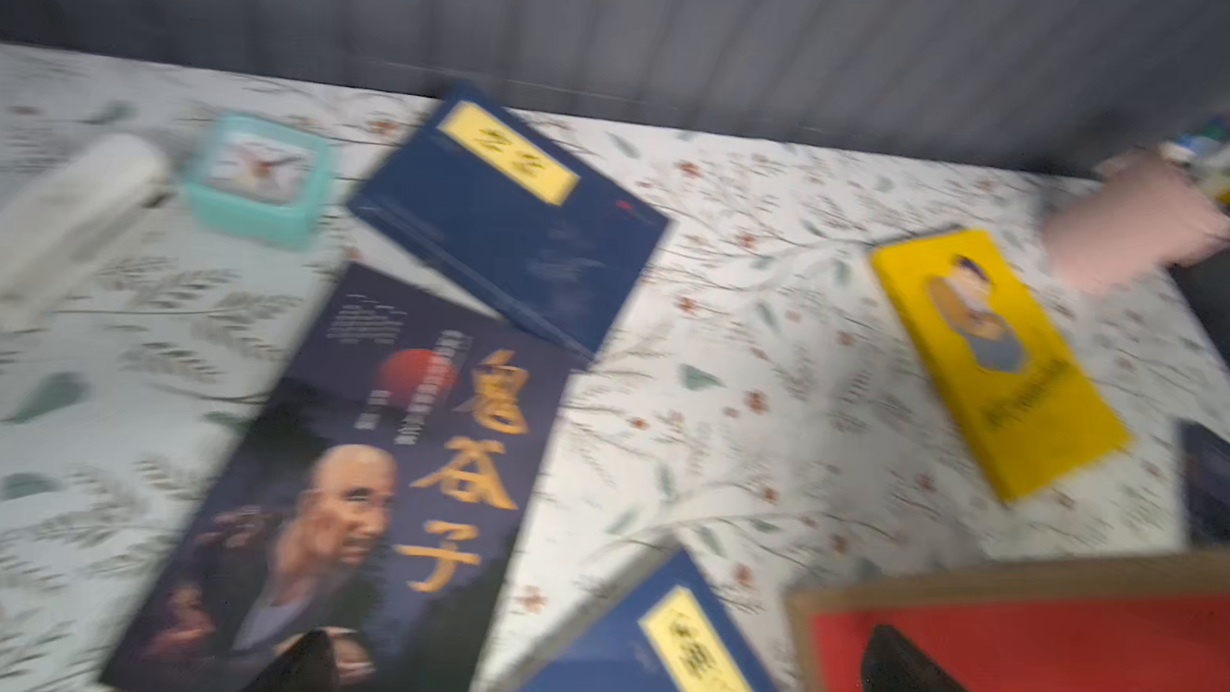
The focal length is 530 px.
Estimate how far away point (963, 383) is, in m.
0.423
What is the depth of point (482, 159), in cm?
36.8
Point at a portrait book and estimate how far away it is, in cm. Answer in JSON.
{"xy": [355, 521], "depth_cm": 25.7}
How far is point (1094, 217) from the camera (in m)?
0.517
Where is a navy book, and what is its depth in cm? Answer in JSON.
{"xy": [529, 228], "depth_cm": 35.9}
